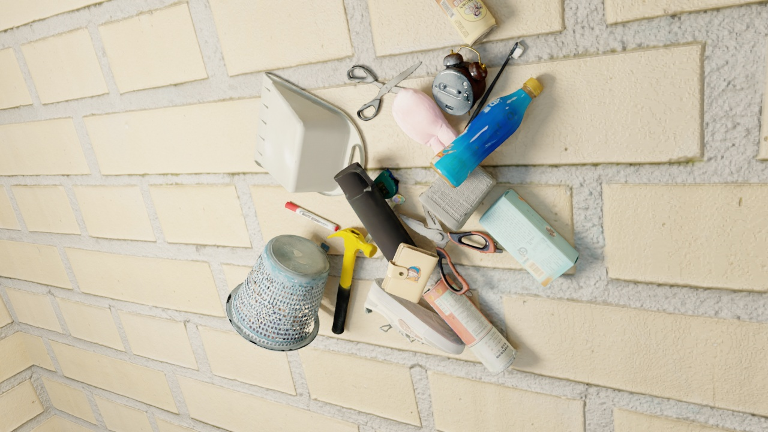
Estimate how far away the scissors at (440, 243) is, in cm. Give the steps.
Edges: (400, 214), (462, 294)
Real size across the view ≈ 20.1 cm
Size in the image = √((462 − 400)² + (294 − 214)²) = 101 px
Focal length ≈ 550 px
Distance from the camera = focal length × real size / size in the image = 550 × 20.1 / 101 = 109.5 cm
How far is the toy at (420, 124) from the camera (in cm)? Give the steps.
Edges: (396, 93), (448, 145)
Real size across the view ≈ 13.3 cm
Size in the image = √((448 − 396)² + (145 − 93)²) = 74 px
Distance from the camera = focal length × real size / size in the image = 550 × 13.3 / 74 = 98.9 cm
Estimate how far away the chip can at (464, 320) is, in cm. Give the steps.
Edges: (433, 284), (508, 367)
Real size across the view ≈ 22.5 cm
Size in the image = √((508 − 433)² + (367 − 284)²) = 112 px
Distance from the camera = focal length × real size / size in the image = 550 × 22.5 / 112 = 110.5 cm
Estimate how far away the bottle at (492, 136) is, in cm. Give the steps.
Edges: (442, 177), (538, 80)
Real size across the view ≈ 22.5 cm
Size in the image = √((538 − 442)² + (177 − 80)²) = 136 px
Distance from the camera = focal length × real size / size in the image = 550 × 22.5 / 136 = 91.0 cm
